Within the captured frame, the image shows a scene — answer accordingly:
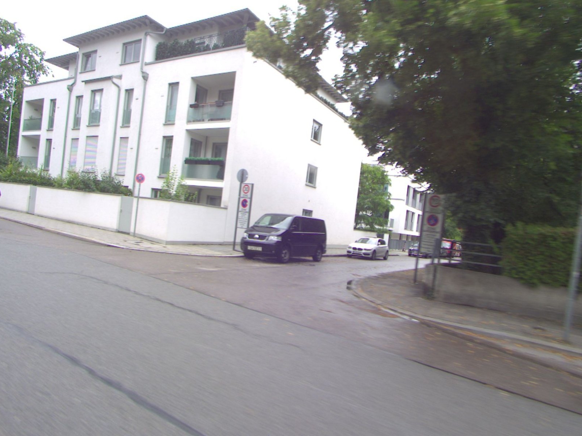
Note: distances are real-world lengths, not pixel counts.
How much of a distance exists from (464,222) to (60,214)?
63.2 ft

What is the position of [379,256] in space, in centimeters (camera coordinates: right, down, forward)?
(577, 245, 2341)

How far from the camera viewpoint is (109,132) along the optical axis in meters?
22.4

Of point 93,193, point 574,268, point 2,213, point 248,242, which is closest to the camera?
point 574,268

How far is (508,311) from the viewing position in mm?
8295

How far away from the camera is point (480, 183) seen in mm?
8778

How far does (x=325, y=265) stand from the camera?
14.7 metres

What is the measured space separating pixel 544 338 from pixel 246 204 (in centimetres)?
1156

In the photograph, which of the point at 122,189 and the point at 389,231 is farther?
the point at 389,231

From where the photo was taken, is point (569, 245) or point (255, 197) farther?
point (255, 197)

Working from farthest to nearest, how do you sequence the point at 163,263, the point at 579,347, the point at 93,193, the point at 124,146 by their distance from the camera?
the point at 124,146, the point at 93,193, the point at 163,263, the point at 579,347

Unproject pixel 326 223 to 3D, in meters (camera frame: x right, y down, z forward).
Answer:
(2.58, 0.43, 26.41)

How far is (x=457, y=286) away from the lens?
350 inches

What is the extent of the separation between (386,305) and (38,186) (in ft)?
81.3

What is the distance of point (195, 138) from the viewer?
65.5 ft

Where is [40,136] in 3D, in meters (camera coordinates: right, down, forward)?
(-19.17, -6.03, 27.67)

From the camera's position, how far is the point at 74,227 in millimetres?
16499

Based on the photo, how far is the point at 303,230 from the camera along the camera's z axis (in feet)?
49.3

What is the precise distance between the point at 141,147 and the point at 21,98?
74.7 ft

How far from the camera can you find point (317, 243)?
16.1 m

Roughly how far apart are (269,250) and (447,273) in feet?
20.9

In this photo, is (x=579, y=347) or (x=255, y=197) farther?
(x=255, y=197)

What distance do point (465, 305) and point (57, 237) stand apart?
1407 cm
